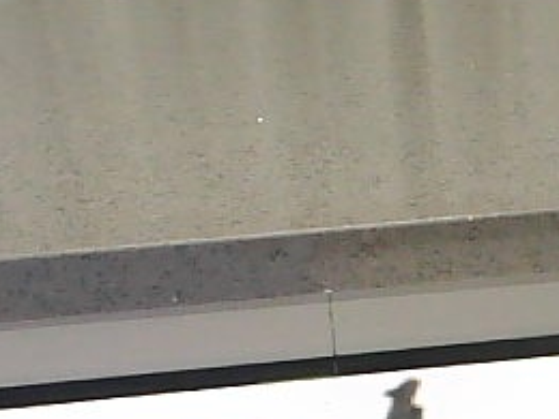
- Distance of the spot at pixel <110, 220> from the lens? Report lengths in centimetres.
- 60.7 centimetres
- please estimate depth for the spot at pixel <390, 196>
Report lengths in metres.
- 0.600 metres
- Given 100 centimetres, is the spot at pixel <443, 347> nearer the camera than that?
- yes
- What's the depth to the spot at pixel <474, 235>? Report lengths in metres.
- 0.566 metres
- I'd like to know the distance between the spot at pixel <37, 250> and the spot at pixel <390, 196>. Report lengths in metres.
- 0.195 metres
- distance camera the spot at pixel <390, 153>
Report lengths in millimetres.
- 664 millimetres
